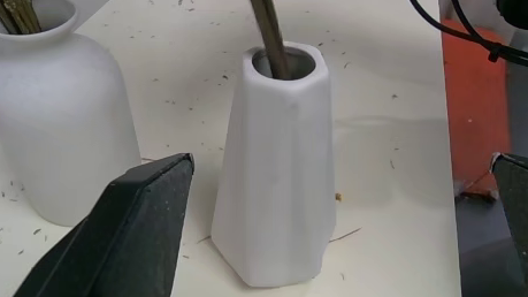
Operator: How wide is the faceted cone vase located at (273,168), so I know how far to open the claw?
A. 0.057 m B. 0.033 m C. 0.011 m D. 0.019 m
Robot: A. 0.057 m
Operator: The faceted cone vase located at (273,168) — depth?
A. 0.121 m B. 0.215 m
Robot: B. 0.215 m
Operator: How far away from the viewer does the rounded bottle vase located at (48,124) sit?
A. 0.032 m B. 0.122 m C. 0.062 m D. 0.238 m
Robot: D. 0.238 m
